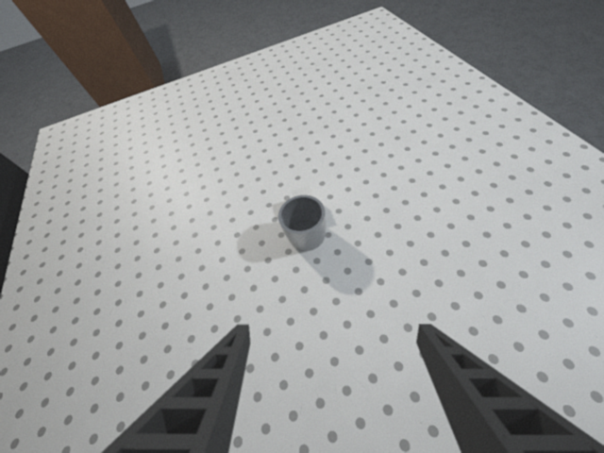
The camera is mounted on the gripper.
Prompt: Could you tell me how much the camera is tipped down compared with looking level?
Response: 56°.

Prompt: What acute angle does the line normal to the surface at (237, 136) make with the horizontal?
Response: 90°.

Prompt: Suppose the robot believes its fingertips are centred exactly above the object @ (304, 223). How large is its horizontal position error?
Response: 0.16 metres.

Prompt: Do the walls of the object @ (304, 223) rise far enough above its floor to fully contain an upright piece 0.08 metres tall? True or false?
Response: False.

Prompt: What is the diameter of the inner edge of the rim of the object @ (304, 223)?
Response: 0.05 metres.

